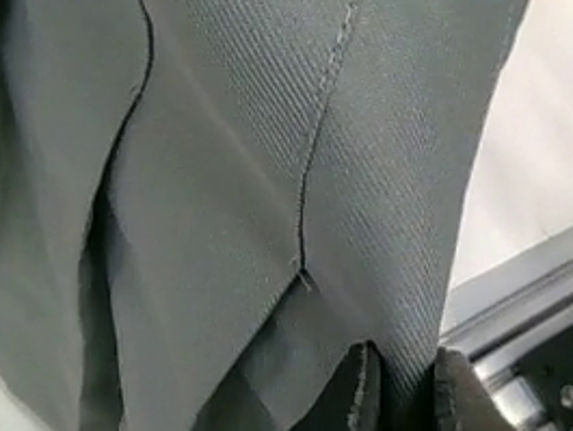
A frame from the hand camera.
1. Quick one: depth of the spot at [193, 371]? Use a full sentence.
The spot at [193, 371] lies at roughly 185 mm from the camera.
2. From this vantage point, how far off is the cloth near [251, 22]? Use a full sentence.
The cloth near [251, 22] has a depth from the camera of 127 mm.
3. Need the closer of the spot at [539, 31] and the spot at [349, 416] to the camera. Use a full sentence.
Comparing the spot at [539, 31] with the spot at [349, 416], the nearer to the camera is the spot at [349, 416].
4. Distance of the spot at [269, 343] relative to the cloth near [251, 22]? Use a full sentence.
The spot at [269, 343] lies at a distance from the cloth near [251, 22] of about 68 mm.
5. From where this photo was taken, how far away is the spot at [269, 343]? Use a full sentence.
The range from the camera to the spot at [269, 343] is 169 mm.
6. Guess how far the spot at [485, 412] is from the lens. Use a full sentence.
The camera is separated from the spot at [485, 412] by 112 mm.
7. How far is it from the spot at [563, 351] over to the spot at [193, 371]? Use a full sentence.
Measured in 3D, the distance from the spot at [563, 351] to the spot at [193, 371] is 323 mm.
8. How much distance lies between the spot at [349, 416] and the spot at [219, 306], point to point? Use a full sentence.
The vector from the spot at [349, 416] to the spot at [219, 306] has a length of 62 mm.
